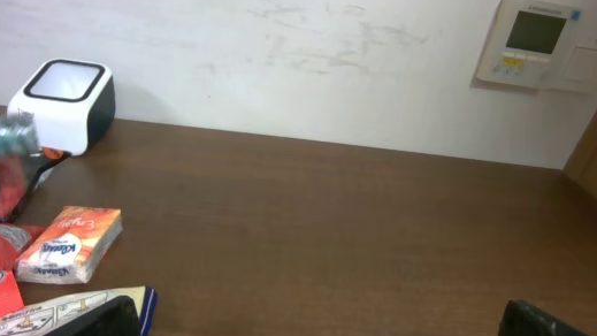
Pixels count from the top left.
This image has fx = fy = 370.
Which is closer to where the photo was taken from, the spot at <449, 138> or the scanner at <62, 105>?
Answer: the scanner at <62, 105>
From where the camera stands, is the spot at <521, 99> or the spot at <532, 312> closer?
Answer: the spot at <532, 312>
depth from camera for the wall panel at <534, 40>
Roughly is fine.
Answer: approx. 23 inches
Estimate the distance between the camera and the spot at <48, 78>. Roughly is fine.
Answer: approx. 20 inches
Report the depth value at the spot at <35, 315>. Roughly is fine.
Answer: approx. 10 inches
